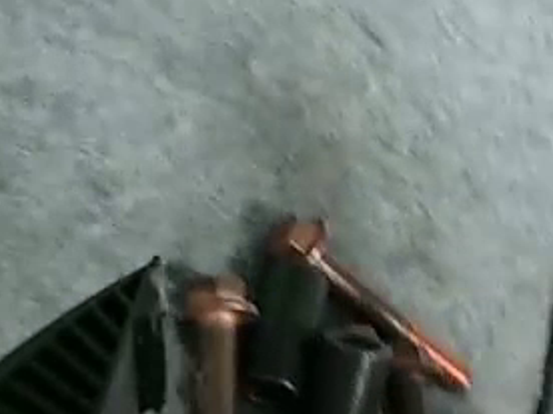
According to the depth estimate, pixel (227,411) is 20.6 centimetres from the camera.
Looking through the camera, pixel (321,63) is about 30.6 centimetres away.
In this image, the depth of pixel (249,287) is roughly 23.9 centimetres.
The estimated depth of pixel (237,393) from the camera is 22.0 centimetres.
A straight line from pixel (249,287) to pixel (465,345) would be 8.0 centimetres long.
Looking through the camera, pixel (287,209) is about 26.2 centimetres away.
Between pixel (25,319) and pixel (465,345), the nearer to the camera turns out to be pixel (25,319).
